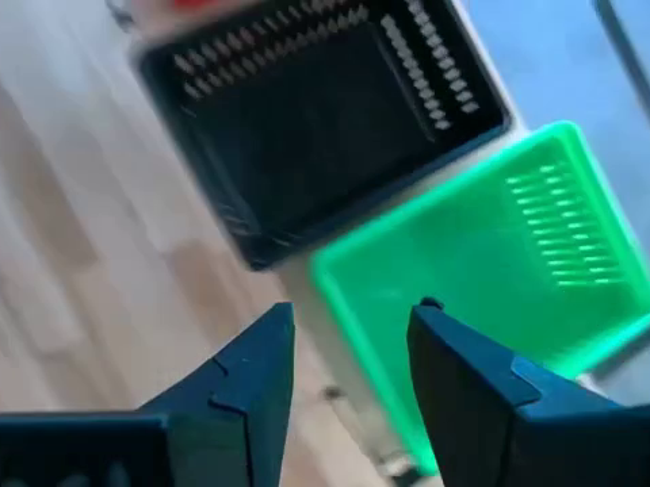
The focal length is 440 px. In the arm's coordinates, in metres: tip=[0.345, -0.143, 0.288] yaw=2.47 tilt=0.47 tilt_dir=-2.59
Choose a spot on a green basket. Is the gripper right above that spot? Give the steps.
Green basket: pixel (481, 257)
Spot straight below the gripper: (266, 292)
Offset right in the image ≈ 0.125 m
Offset up in the image ≈ 0.026 m
Image right, in the arm's axes = (cos(yaw), sin(yaw)) = (cos(2.47), sin(2.47)) = (-0.783, 0.622)
Image up, in the arm's axes = (-sin(yaw), cos(yaw)) = (-0.622, -0.783)
Move = offset right · image right + offset up · image up = 0.125 · (-0.783, 0.622) + 0.026 · (-0.622, -0.783) = (-0.114, 0.057) m
Goal = tip + move = (0.345, -0.143) + (-0.114, 0.057) = (0.231, -0.086) m
Distance to move = √((-0.114)² + 0.057²) = 0.127 m
Lined up (within 0.02 m)? 0.127 ≥ 0.02, so no
